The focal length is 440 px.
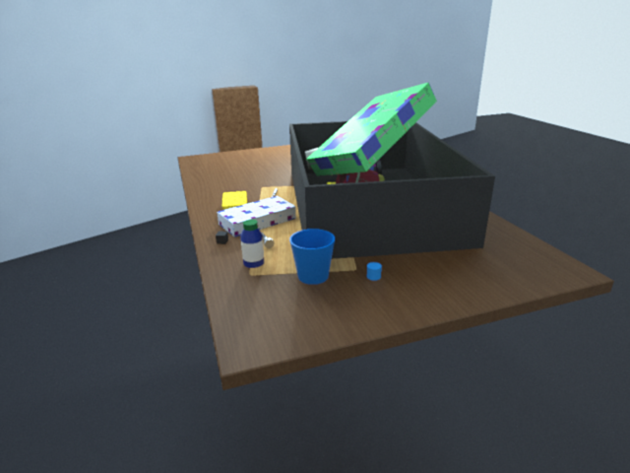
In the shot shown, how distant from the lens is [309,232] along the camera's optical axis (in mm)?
908

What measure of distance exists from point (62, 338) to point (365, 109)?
182.9cm

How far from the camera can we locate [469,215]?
96.0 centimetres

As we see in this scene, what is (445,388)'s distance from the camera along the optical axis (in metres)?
1.774

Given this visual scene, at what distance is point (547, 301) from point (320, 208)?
1.542ft

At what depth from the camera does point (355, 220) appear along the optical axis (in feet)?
3.072

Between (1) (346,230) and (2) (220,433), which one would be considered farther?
(2) (220,433)

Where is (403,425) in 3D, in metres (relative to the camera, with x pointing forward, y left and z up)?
(1.621, -0.323, -0.690)

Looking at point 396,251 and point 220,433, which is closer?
point 396,251

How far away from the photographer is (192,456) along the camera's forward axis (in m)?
1.523

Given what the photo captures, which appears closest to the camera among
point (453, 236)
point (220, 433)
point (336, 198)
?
point (336, 198)

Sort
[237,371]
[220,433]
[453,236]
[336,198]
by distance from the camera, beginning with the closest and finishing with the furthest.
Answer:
1. [237,371]
2. [336,198]
3. [453,236]
4. [220,433]

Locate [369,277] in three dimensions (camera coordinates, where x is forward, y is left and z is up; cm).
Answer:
(89.2, -11.0, -8.2)

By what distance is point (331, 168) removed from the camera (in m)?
1.052

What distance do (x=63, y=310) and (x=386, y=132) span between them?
2.071 m

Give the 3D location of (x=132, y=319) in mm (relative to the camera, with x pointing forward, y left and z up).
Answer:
(2230, 920, -419)

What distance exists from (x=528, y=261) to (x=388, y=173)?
628 mm

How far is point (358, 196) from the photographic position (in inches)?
35.96

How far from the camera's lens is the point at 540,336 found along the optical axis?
204.6 centimetres

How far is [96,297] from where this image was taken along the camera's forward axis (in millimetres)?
2421

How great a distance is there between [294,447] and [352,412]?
0.859 ft

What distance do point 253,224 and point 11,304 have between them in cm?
213.8

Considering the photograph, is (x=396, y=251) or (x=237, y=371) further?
(x=396, y=251)
